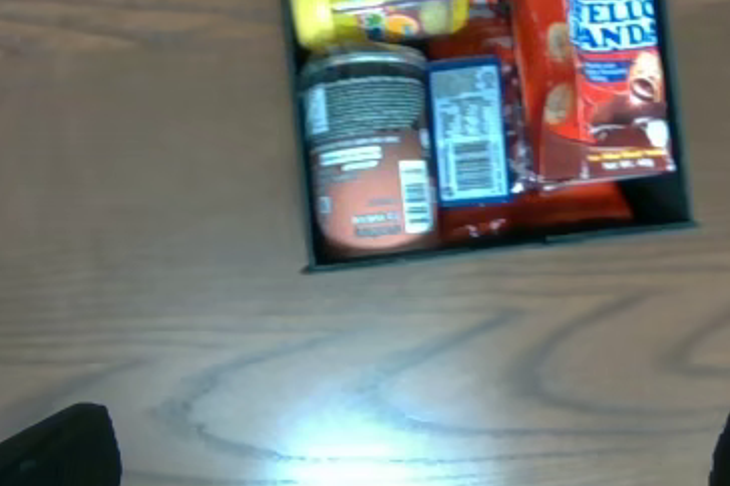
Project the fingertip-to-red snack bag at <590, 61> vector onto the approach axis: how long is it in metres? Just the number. 0.248
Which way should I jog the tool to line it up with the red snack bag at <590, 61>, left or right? right
